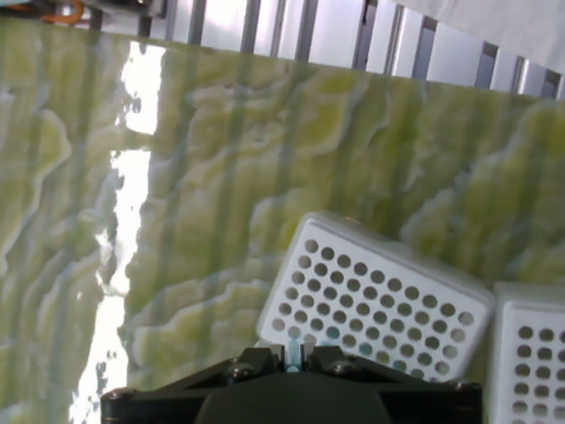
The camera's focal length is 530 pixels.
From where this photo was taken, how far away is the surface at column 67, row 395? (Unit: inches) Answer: Maybe 17.0 inches.
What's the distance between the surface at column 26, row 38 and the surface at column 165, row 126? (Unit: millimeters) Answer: Close to 131 millimeters.
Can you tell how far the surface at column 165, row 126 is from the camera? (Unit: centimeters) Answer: About 39.0 centimeters from the camera.
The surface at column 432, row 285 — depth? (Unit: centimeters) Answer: I'd estimate 29.6 centimeters.
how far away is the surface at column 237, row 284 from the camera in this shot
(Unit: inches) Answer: 15.2 inches from the camera.
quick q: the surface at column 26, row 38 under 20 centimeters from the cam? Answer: no
